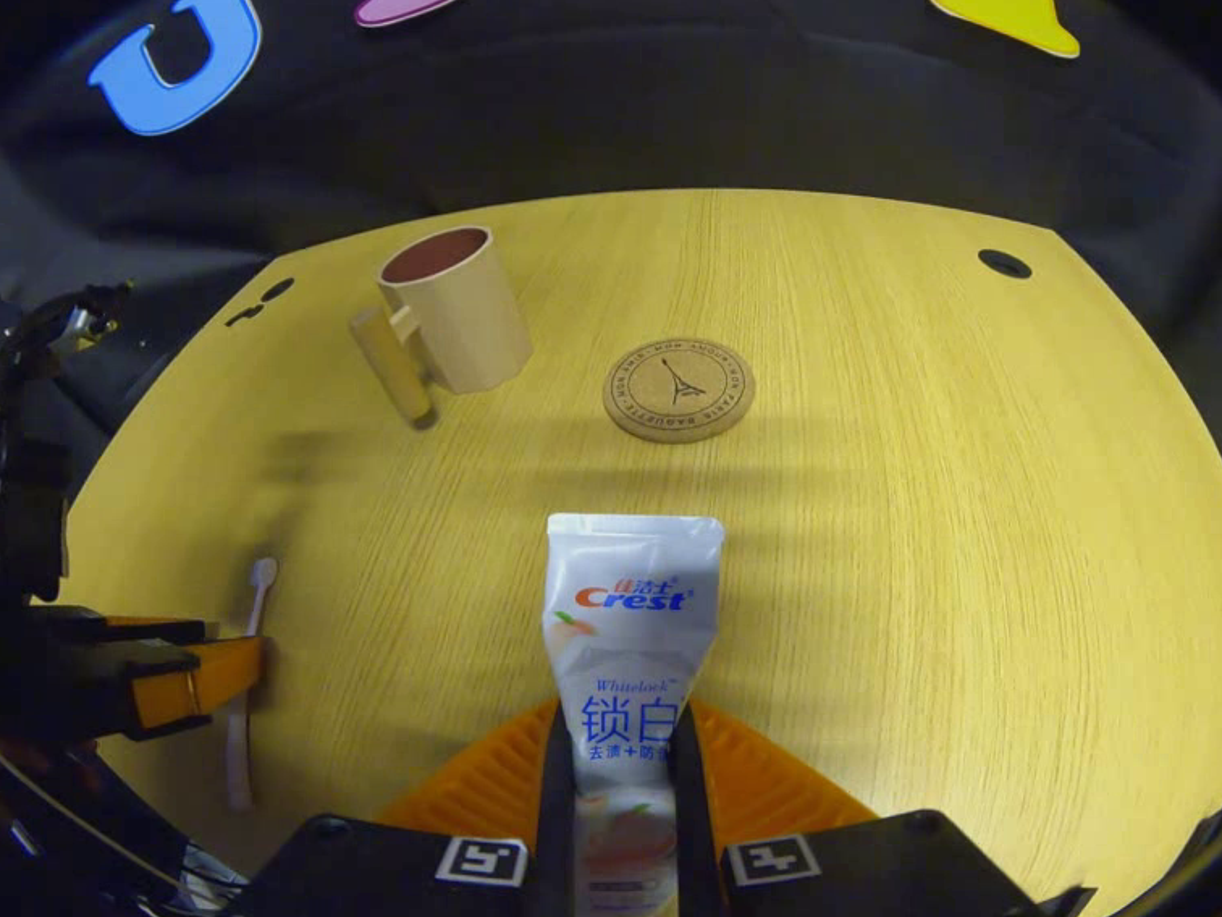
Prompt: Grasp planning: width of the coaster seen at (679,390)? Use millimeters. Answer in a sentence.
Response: From the image, the width of the coaster seen at (679,390) is estimated at 90 mm.

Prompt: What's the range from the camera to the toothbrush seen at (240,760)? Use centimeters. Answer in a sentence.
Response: The toothbrush seen at (240,760) is at a depth of 20.7 cm.

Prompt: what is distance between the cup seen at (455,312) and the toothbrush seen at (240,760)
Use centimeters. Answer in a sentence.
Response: The direct distance between the cup seen at (455,312) and the toothbrush seen at (240,760) works out to 34.1 cm.

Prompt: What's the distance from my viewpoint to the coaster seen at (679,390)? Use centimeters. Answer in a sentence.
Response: Along the camera's viewing axis, the coaster seen at (679,390) is 31.0 cm out.

